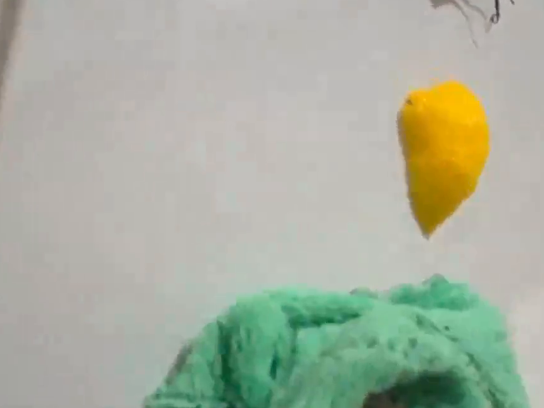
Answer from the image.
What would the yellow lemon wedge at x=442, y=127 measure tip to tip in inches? about 1.3 inches
